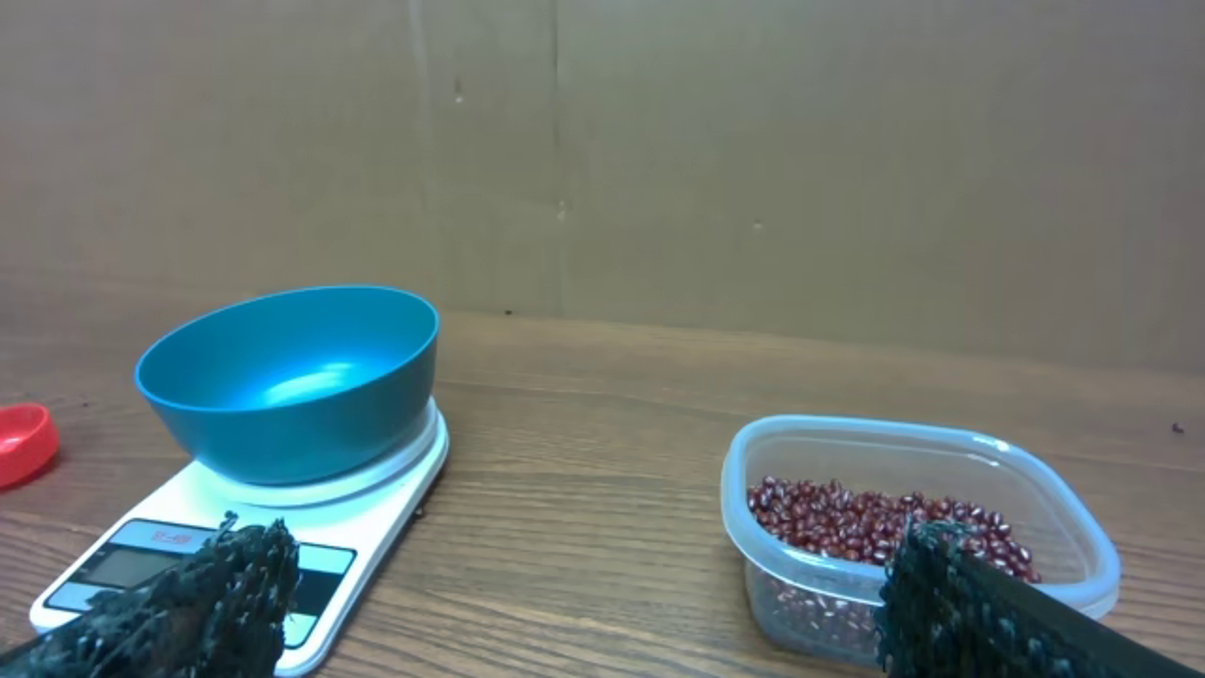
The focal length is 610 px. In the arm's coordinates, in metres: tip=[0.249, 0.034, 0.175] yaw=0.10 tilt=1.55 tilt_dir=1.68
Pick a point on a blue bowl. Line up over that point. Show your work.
Blue bowl: pixel (289, 379)
Spot straight below the gripper: below the image
Error right in the image ≈ -0.221 m
Error up in the image ≈ 0.303 m
Image right, in the arm's axes = (cos(yaw), sin(yaw)) = (cos(0.10), sin(0.10)) = (0.995, 0.100)
Image up, in the arm's axes = (-sin(yaw), cos(yaw)) = (-0.100, 0.995)
Move = error right * image right + error up * image up = -0.221 * (0.995, 0.100) + 0.303 * (-0.100, 0.995) = (-0.250, 0.279) m
Target = tip + move = (0.249, 0.034) + (-0.250, 0.279) = (-0.001, 0.313) m
Length of the move = sqrt((-0.250)^2 + 0.279^2) = 0.375 m
Lined up to begin with (within 0.02 m)? 0.375 >= 0.02, so no
